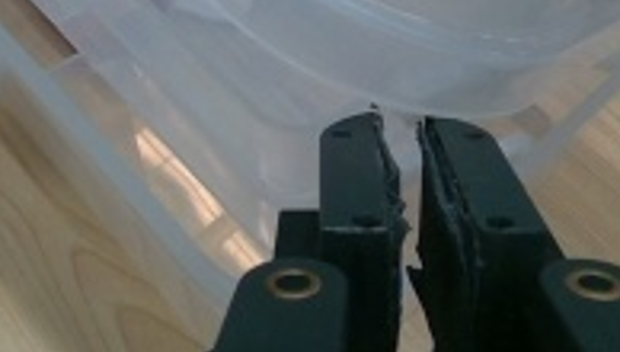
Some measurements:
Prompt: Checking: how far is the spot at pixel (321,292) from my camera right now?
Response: 73 mm

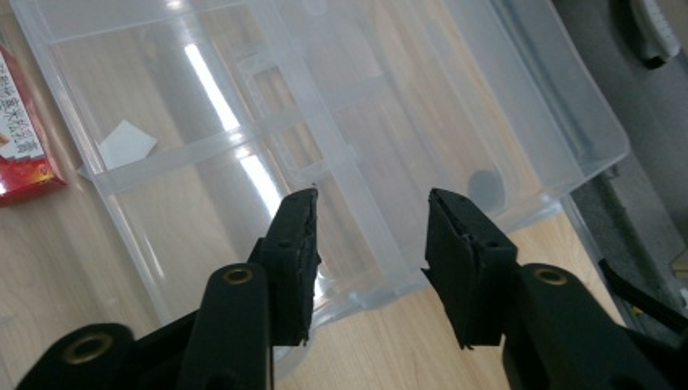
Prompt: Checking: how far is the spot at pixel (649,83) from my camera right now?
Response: 1456 mm

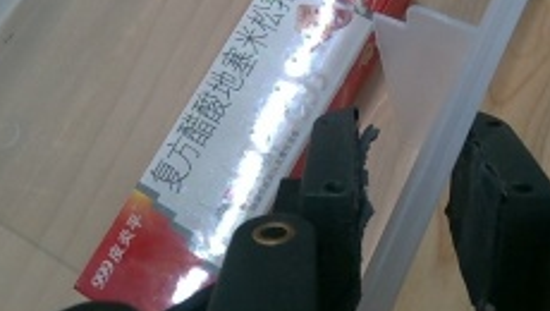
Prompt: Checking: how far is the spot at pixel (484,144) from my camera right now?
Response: 84 mm

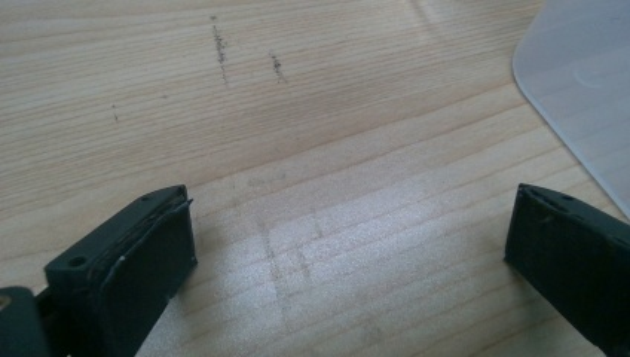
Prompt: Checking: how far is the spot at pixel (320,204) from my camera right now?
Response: 105 mm

